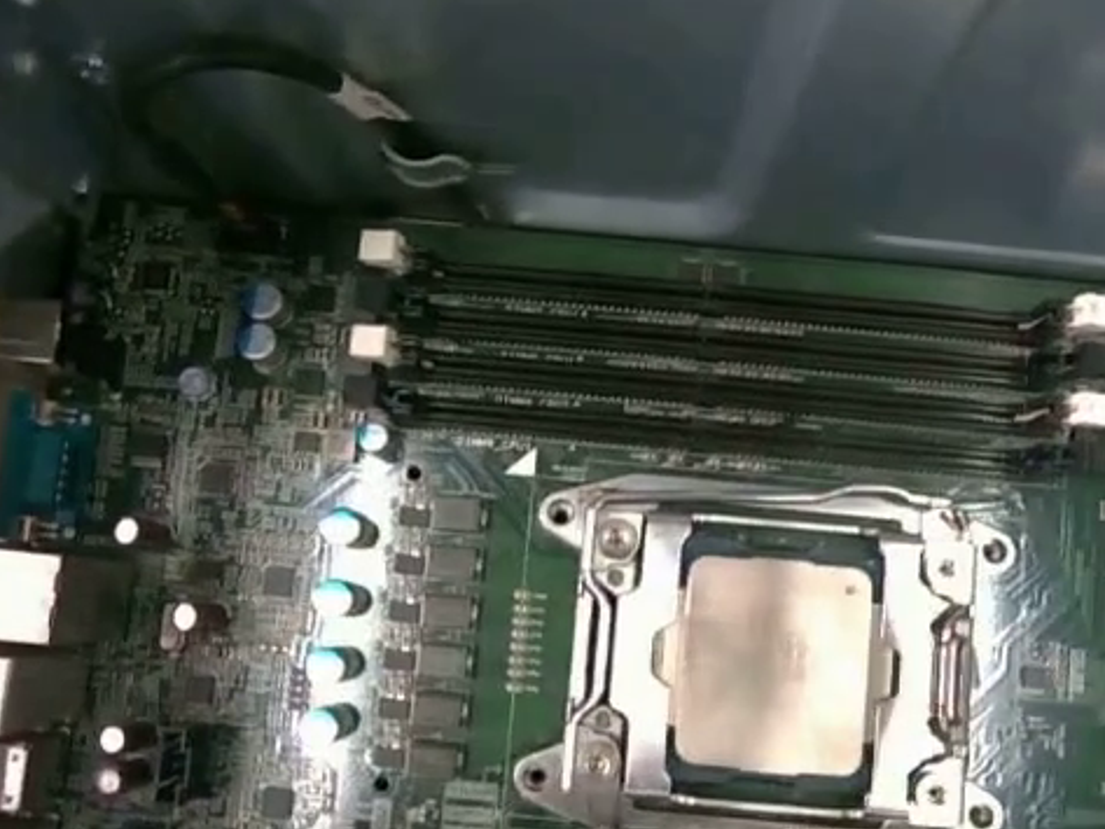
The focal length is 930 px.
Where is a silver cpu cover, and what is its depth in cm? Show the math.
Pixel: (758, 664)
Edges: (574, 655), (973, 675)
Apparent span = √((973 - 574)² + (675 - 655)²) = 400 px
Physical span ≈ 8.3 cm
Depth = focal length · physical span / apparent span = 930 · 8.3 / 400 = 19.3 cm
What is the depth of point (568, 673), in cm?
19.6
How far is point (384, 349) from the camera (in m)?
0.185
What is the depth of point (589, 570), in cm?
19.4
